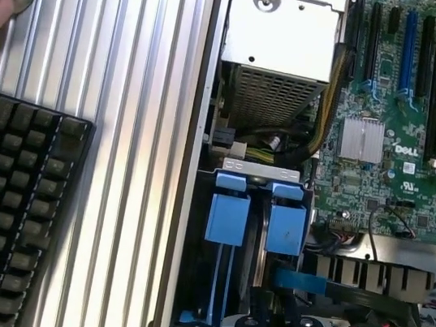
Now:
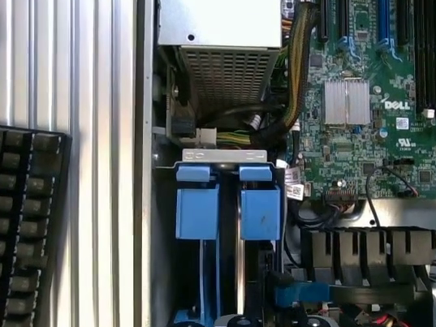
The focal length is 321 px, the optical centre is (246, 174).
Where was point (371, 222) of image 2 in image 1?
[366, 256]
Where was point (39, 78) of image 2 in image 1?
[75, 65]
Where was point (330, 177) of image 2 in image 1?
[336, 207]
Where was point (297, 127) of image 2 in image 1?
[317, 155]
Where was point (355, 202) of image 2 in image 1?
[355, 234]
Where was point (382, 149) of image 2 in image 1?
[387, 189]
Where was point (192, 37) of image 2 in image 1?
[252, 59]
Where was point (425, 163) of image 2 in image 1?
[425, 209]
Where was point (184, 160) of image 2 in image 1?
[224, 168]
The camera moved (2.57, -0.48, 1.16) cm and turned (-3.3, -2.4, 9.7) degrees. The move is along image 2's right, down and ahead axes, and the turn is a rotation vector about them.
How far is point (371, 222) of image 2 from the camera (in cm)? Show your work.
In image 1: (366, 256)
Lens distortion: small
Corrected for the turn = (366, 256) rotated by (3.3, 2.4, -9.7) degrees = (391, 215)
Shift in x = 391 - 371 = 20 px
Pixels from centre = 391 - 246 = 145 px
Depth = (focal length * move right - pixels from centre * move ahead) / shift = (321 * 2.57 - 145 * 1.16) / 20 = (824.97 - 168.2) / 20 = 656.77 / 20 = 32.8 cm
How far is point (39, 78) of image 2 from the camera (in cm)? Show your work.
In image 1: (75, 65)
Lens distortion: small
Corrected for the turn = (75, 65) rotated by (3.3, 2.4, -9.7) degrees = (72, 76)
Shift in x = 72 - 39 = 33 px
Pixels from centre = 72 - 246 = -174 px
Depth = (focal length * move right - pixels from centre * move ahead) / shift = (321 * 2.57 - (-174) * 1.16) / 33 = (824.97 - (-201.84)) / 33 = 1026.81 / 33 = 31.1 cm
